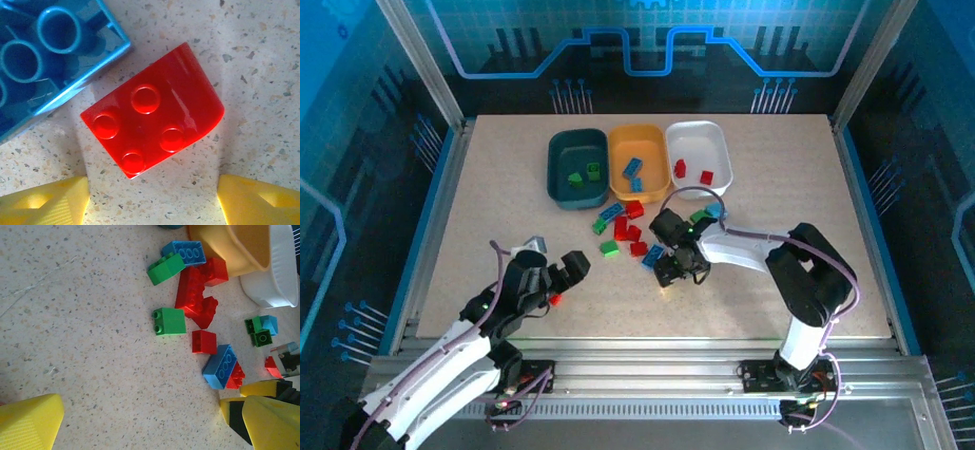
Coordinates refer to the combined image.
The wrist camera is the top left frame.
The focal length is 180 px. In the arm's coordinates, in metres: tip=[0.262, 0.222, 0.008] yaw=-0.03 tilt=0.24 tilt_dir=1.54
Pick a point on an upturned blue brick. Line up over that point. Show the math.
Upturned blue brick: at (47, 51)
Going straight down, the gripper lands at: (153, 182)
Gap right in the image ≈ -0.035 m
Gap up in the image ≈ 0.062 m
Image right, in the arm's axes = (cos(yaw), sin(yaw)) = (cos(-0.03), sin(-0.03)) = (1.000, -0.030)
Image up, in the arm's axes = (-sin(yaw), cos(yaw)) = (0.030, 1.000)
Move = gap right × image right + gap up × image up = -0.035 × (1.000, -0.030) + 0.062 × (0.030, 1.000) = (-0.033, 0.063) m
Target = tip + move = (0.262, 0.222) + (-0.033, 0.063) = (0.229, 0.285) m
Distance to move = √((-0.033)² + 0.063²) = 0.071 m
Lined up before moving (within 0.02 m)? 0.071 ≥ 0.02, so no
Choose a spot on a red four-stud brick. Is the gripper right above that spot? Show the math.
Red four-stud brick: at (152, 124)
Going straight down, the gripper lands at: (153, 182)
Gap right in the image ≈ 0.000 m
Gap up in the image ≈ 0.037 m
Image right, in the arm's axes = (cos(yaw), sin(yaw)) = (cos(-0.03), sin(-0.03)) = (1.000, -0.030)
Image up, in the arm's axes = (-sin(yaw), cos(yaw)) = (0.030, 1.000)
Move = gap right × image right + gap up × image up = 0.000 × (1.000, -0.030) + 0.037 × (0.030, 1.000) = (0.001, 0.037) m
Target = tip + move = (0.262, 0.222) + (0.001, 0.037) = (0.263, 0.259) m
Distance to move = √(0.001² + 0.037²) = 0.037 m
Lined up (within 0.02 m)? 0.037 ≥ 0.02, so no
